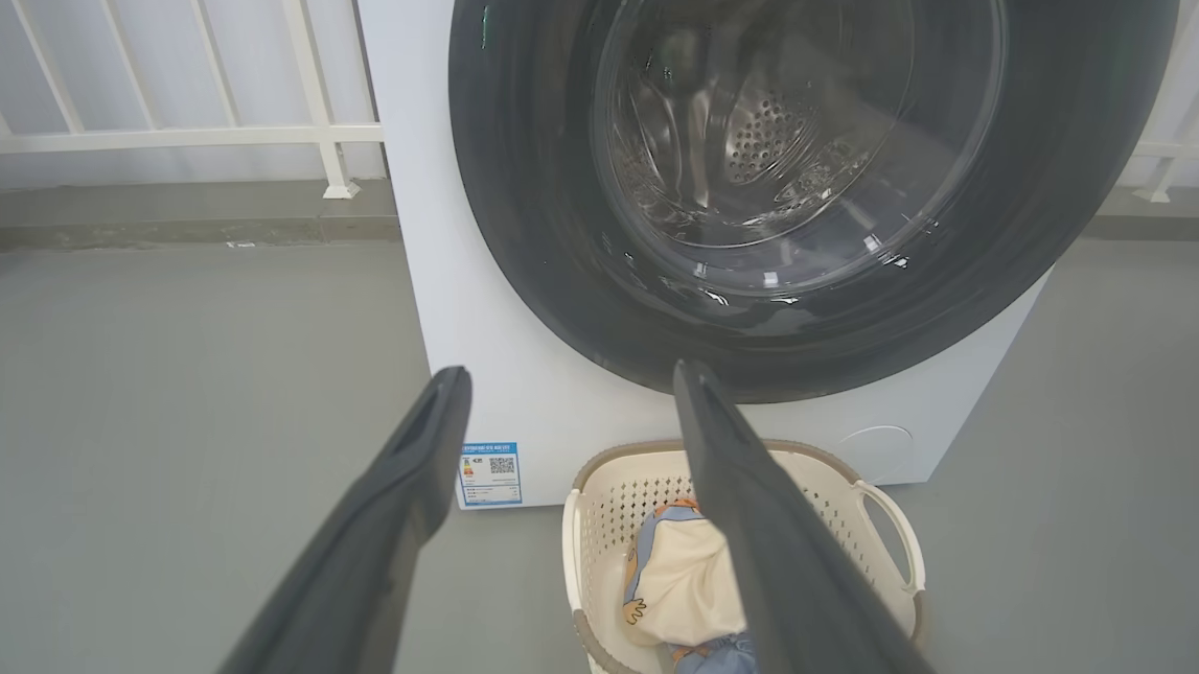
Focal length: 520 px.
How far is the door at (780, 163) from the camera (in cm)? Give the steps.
Physical size ≈ 45.7 cm
Endpoints: (457, 163), (1126, 163)
Size in pixels = 1126 − 457 = 669 px
Distance from the camera = focal length × physical size / size in pixels = 520 × 45.7 / 669 = 35.5 cm
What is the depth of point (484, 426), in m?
0.50
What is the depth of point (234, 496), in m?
0.59
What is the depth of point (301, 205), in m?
1.07
